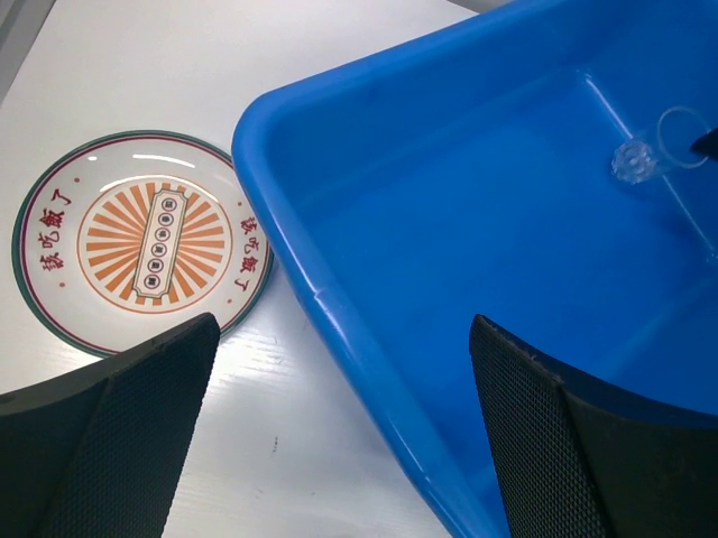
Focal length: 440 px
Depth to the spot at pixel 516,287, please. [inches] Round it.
18 in.
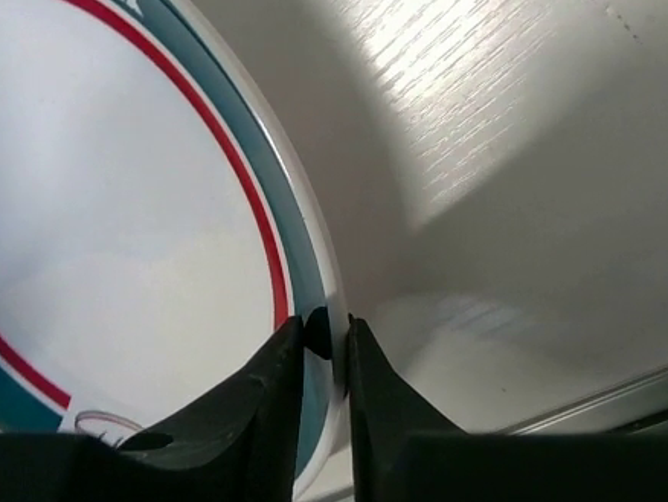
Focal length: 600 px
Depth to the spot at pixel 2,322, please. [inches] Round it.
9 in.
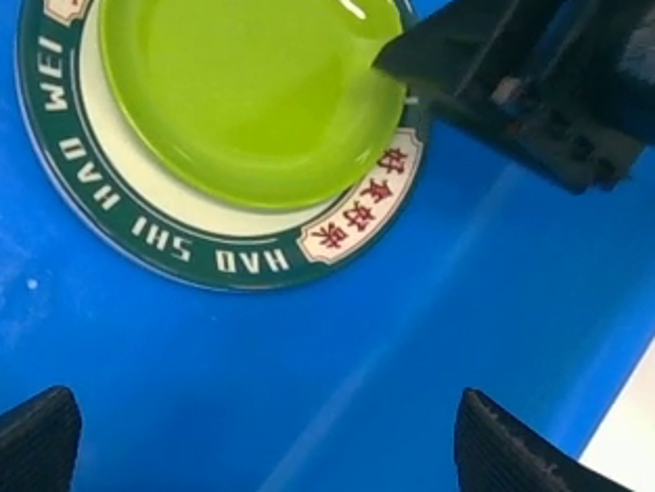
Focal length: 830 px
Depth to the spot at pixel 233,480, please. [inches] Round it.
15 in.
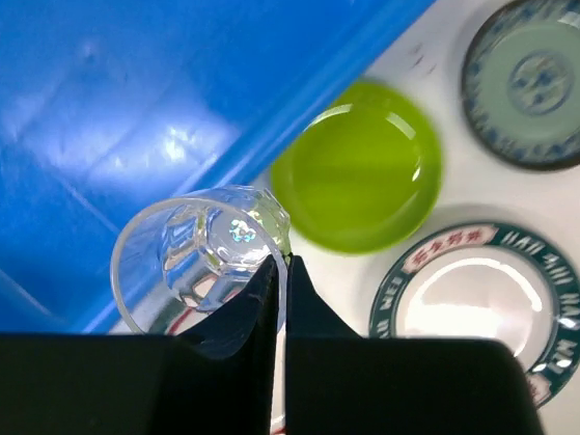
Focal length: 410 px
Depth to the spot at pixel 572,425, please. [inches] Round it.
16 in.
